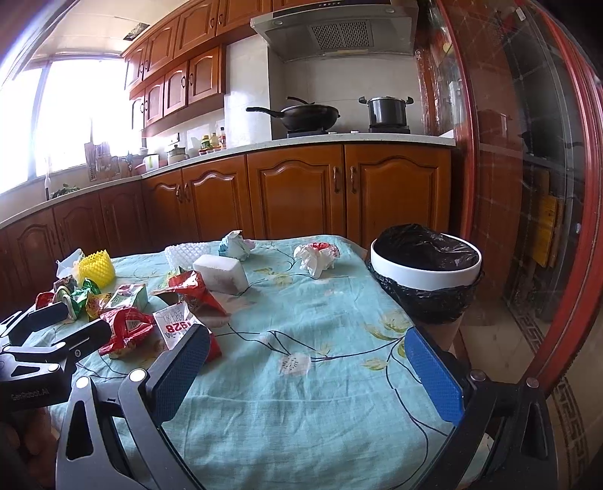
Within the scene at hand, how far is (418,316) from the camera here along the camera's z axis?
300mm

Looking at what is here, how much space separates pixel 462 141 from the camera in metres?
0.731

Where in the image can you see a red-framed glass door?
[527, 189]

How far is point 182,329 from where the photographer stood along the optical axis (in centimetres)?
20.6

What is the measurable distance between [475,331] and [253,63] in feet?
5.781

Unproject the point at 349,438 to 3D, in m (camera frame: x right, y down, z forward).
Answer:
(0.029, 0.121, 0.120)

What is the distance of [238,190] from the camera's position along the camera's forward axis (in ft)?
3.476

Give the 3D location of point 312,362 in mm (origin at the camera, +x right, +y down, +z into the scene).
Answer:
(5, 94, 198)

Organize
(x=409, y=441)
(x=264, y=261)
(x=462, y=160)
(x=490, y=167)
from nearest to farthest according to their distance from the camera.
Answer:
1. (x=409, y=441)
2. (x=264, y=261)
3. (x=490, y=167)
4. (x=462, y=160)

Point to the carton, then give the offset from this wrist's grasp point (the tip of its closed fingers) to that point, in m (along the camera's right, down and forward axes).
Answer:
(128, 296), offset (-0.258, 0.018, 0.130)

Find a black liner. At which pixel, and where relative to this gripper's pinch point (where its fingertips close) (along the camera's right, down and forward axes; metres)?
(426, 264), offset (0.247, -0.025, 0.307)

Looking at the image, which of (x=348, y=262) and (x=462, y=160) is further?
(x=462, y=160)

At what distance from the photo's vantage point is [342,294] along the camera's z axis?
0.302m

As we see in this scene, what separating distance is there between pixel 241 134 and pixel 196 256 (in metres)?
1.162

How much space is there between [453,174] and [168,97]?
194.3 cm

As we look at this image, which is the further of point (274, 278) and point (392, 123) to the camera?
point (392, 123)

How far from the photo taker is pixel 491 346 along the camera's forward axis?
1.516 ft

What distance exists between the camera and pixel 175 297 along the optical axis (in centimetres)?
26.9

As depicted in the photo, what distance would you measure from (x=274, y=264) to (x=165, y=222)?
1239mm

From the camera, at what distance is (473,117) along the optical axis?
53.2cm
